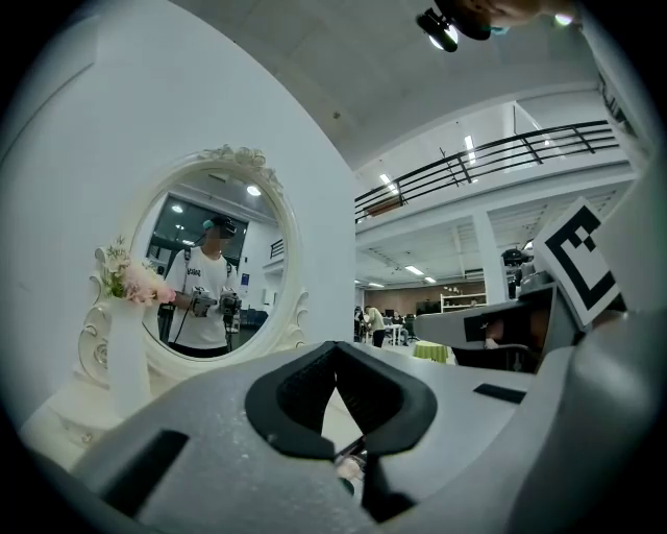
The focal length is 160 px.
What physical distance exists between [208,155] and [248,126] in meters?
0.23

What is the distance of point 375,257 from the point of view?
3.92 meters

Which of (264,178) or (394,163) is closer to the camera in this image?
(264,178)

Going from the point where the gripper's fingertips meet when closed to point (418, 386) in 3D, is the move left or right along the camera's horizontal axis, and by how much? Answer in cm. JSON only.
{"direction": "right", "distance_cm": 2.7}

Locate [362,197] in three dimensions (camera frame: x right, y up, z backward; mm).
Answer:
(653, 1570, -3506)

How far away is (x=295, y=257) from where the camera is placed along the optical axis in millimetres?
546

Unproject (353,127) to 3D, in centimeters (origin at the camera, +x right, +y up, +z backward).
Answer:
(50.6, 354.7, -331.8)

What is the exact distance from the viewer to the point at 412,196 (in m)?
2.77

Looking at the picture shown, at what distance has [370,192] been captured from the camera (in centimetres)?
335.0

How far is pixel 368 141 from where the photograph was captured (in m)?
3.50

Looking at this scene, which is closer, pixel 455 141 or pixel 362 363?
pixel 362 363

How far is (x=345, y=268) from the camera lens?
78.7 centimetres

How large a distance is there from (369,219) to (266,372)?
319.3 cm

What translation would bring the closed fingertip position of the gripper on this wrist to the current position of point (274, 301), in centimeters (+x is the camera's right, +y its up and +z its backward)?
(-20.1, -6.8, -37.5)

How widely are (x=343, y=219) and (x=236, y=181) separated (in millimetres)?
549

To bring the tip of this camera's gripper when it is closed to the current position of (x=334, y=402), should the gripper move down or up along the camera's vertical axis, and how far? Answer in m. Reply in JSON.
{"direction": "down", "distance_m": 0.348}

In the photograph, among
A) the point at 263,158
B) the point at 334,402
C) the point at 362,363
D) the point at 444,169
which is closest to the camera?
the point at 362,363

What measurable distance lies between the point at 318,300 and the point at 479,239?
93.90 inches

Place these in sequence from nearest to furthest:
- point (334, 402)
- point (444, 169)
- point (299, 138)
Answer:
1. point (334, 402)
2. point (299, 138)
3. point (444, 169)

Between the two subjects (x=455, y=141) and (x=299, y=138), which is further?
(x=455, y=141)

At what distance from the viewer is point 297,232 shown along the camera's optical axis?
21.80 inches

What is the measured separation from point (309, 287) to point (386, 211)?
9.796 feet

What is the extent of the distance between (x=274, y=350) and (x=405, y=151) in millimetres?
5363

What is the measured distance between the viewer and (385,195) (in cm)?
327.8

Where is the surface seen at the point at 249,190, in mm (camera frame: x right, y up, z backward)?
(-287, 252, -469)

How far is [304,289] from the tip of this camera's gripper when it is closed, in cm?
45.6

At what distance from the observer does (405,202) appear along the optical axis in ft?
9.37
